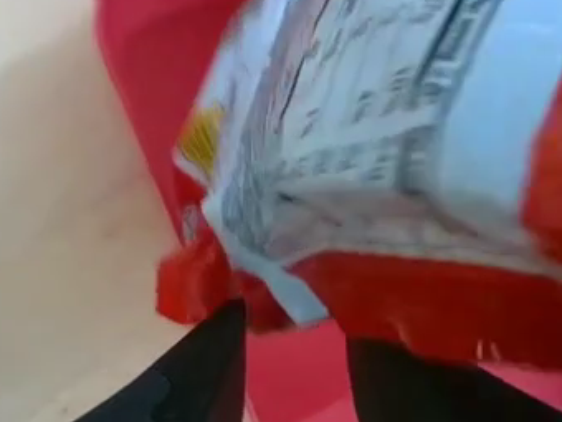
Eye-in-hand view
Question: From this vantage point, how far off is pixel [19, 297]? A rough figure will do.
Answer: ~7 inches

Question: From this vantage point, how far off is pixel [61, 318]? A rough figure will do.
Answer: ~7 inches

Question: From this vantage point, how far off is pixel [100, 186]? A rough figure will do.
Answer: ~7 inches

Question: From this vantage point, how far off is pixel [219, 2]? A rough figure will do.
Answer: ~7 inches

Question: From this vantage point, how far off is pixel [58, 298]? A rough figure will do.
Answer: ~7 inches

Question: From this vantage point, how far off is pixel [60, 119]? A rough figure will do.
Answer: ~6 inches

